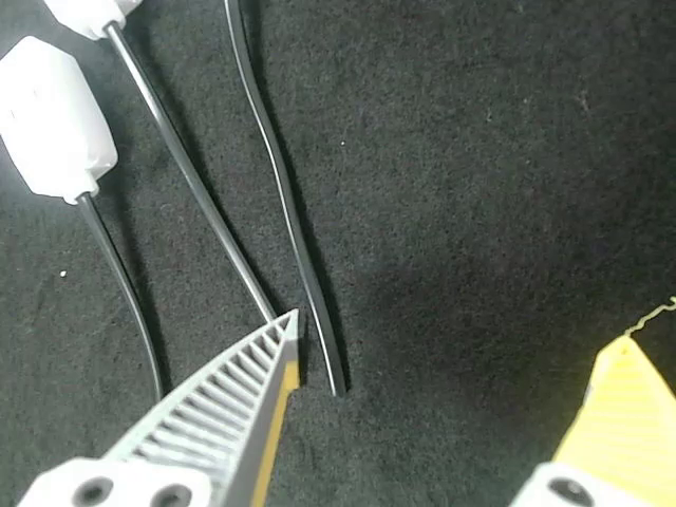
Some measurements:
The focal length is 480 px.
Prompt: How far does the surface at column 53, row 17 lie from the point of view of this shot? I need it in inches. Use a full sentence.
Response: The depth of the surface at column 53, row 17 is 7.1 in.

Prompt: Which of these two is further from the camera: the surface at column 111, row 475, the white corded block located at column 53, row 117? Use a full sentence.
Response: Of the surface at column 111, row 475 and the white corded block located at column 53, row 117, the camera is farther from the white corded block located at column 53, row 117.

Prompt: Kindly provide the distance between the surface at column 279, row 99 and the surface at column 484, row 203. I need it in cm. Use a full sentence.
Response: The direct distance between the surface at column 279, row 99 and the surface at column 484, row 203 works out to 7.1 cm.

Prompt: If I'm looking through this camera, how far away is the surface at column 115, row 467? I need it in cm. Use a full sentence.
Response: Relative to the camera, the surface at column 115, row 467 sits at a depth of 7.1 cm.

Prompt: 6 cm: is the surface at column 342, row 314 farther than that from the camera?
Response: Yes.

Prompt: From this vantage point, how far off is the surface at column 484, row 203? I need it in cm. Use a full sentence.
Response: The camera sees the surface at column 484, row 203 at a depth of 13.6 cm.

